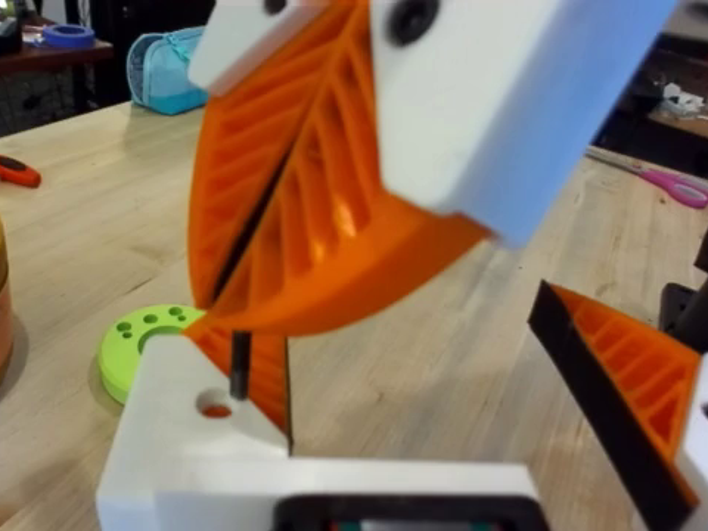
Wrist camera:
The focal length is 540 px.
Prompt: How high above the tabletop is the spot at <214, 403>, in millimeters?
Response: 176

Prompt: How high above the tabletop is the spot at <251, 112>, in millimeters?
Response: 238

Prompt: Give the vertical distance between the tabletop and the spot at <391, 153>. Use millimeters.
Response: 249

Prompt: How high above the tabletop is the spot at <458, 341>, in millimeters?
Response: 0

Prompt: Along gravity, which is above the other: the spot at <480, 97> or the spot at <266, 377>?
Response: spot at <480, 97>

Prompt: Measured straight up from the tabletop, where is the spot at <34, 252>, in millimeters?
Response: 0

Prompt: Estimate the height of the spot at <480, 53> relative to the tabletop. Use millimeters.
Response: 265

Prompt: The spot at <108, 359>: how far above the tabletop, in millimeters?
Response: 20

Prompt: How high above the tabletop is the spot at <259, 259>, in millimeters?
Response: 219

